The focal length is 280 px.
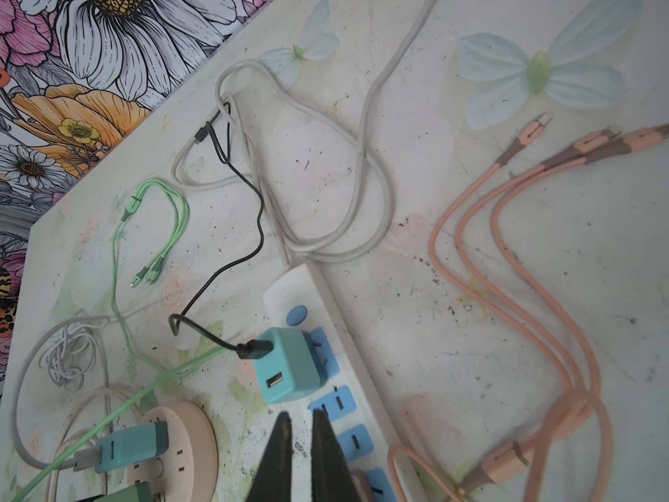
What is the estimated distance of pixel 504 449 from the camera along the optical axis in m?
0.171

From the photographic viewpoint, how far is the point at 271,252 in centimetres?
28.3

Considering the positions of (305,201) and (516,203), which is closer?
(516,203)

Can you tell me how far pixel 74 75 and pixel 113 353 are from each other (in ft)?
1.391

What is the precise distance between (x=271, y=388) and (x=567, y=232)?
7.98 inches

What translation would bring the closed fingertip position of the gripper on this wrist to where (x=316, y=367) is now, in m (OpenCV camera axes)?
(-0.001, 0.023, 0.105)

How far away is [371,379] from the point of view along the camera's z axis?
0.215 m

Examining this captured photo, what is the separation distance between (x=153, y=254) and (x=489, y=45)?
424 millimetres

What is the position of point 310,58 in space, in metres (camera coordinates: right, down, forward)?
(-0.030, -0.204, 0.329)

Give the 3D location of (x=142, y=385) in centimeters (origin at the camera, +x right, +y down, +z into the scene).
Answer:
(-23.8, 15.6, 31.4)

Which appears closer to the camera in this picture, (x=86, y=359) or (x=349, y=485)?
(x=349, y=485)

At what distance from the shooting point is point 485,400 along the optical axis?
0.187 metres

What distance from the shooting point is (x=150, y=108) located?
505 mm

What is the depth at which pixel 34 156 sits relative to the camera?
515 millimetres

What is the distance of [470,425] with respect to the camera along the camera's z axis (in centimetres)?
18.6

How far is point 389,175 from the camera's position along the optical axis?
252 millimetres

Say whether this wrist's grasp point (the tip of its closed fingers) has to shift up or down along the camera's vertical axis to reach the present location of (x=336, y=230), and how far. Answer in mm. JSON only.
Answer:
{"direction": "up", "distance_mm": 71}

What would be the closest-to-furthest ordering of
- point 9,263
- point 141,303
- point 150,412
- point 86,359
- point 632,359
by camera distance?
point 632,359 → point 150,412 → point 141,303 → point 86,359 → point 9,263

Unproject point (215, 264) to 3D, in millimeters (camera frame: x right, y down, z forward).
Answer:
(-140, 15, 312)

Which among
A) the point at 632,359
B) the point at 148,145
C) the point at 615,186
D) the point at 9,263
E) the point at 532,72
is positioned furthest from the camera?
the point at 9,263

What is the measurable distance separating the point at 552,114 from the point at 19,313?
0.914 metres

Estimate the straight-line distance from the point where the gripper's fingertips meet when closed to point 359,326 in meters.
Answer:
0.142

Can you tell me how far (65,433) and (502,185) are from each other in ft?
1.989

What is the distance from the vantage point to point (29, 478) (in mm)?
371

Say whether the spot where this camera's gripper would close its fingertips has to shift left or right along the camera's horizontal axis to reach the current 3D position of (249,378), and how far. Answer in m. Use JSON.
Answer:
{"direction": "left", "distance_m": 0.069}

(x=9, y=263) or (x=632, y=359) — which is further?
(x=9, y=263)

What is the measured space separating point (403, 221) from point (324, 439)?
0.186 metres
